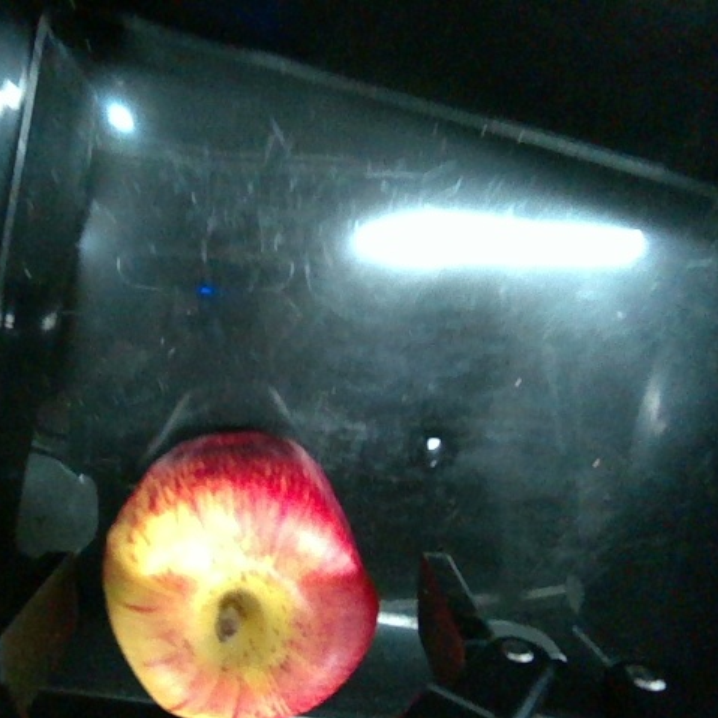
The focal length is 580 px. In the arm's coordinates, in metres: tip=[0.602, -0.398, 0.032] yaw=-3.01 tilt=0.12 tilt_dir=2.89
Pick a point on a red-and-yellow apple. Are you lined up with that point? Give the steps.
Red-and-yellow apple: pixel (242, 577)
Going straight down, the gripper lands at: (247, 585)
Offset right in the image ≈ -0.001 m
Offset up in the image ≈ 0.019 m
Image right, in the arm's axes = (cos(yaw), sin(yaw)) = (cos(-3.01), sin(-3.01)) = (-0.991, -0.131)
Image up, in the arm's axes = (-sin(yaw), cos(yaw)) = (0.131, -0.991)
Move = offset right × image right + offset up × image up = -0.001 × (-0.991, -0.131) + 0.019 × (0.131, -0.991) = (0.003, -0.019) m
Target = tip + move = (0.602, -0.398) + (0.003, -0.019) = (0.605, -0.417) m
Distance to move = √(0.003² + (-0.019)²) = 0.019 m
Lined up (within 0.02 m)? 0.019 < 0.02, so yes
